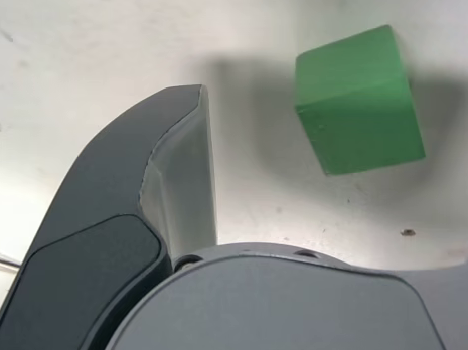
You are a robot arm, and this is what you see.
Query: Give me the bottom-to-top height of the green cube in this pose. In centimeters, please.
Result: About 4.0 cm.
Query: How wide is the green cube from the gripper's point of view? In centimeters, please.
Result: About 3.8 cm.
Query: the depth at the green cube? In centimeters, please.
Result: About 14.0 cm.
